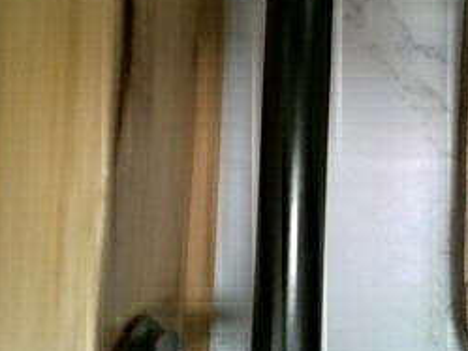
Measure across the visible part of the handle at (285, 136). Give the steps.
Actual size ~ 1.9 cm
Opposite edges: (261, 135), (325, 138)
Size in the image = sqrt((325 - 261)**2 + (138 - 135)**2) = 64 px
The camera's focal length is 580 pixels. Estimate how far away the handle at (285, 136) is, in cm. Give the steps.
Depth = focal length * actual size / size in the image = 580 * 1.9 / 64 = 17.2 cm
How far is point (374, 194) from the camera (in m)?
0.259
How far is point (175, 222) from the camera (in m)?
0.217
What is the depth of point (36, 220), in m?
0.136
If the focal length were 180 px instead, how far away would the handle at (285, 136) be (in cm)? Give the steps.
Depth = focal length * actual size / size in the image = 180 * 1.9 / 64 = 5.3 cm
